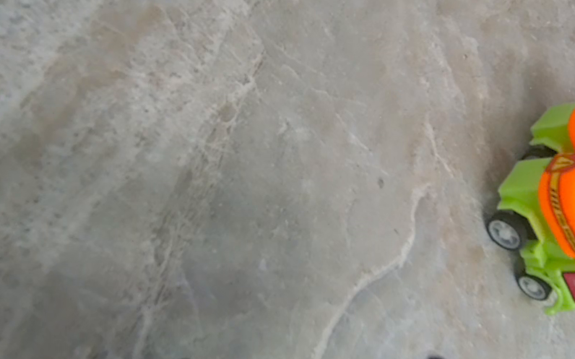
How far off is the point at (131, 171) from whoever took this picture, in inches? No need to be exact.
About 5 inches.

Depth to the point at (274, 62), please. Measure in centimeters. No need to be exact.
Somewhere near 13 centimeters.

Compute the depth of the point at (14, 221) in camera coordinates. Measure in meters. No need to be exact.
It's roughly 0.10 meters from the lens.

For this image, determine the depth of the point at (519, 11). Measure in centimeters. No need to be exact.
19 centimeters.

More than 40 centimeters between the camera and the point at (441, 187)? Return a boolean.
false

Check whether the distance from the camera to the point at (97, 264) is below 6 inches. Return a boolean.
true

